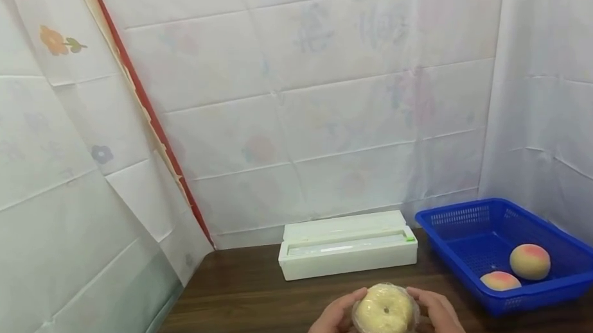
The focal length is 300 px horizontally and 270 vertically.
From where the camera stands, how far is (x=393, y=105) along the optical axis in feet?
2.518

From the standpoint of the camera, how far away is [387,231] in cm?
77.0

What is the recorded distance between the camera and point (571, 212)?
64.1 centimetres

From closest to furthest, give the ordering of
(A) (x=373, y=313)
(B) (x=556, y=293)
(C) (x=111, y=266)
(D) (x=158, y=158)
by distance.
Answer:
(A) (x=373, y=313) → (B) (x=556, y=293) → (C) (x=111, y=266) → (D) (x=158, y=158)

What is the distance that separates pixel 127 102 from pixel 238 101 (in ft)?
0.829

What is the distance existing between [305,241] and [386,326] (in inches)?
17.72

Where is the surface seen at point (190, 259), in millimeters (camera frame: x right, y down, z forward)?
(-297, 293, 889)

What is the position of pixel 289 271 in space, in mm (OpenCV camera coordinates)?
(-19, 285, 735)

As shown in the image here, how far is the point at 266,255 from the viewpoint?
0.910m

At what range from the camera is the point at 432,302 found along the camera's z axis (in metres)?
0.354

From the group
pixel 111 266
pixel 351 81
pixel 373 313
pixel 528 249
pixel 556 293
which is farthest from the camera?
pixel 351 81

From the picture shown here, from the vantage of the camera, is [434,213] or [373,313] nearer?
[373,313]

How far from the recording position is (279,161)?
851 millimetres

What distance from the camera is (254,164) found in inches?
34.02

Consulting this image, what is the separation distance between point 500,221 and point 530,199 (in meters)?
0.154

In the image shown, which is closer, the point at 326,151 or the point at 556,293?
the point at 556,293

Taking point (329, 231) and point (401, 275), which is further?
point (329, 231)

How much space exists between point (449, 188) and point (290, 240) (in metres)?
0.498

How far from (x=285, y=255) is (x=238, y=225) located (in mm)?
239

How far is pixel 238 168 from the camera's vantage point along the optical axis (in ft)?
2.859

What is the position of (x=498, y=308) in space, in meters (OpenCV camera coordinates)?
(0.376, 0.294, 0.496)

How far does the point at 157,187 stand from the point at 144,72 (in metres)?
0.309

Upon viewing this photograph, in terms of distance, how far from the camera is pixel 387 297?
382 mm
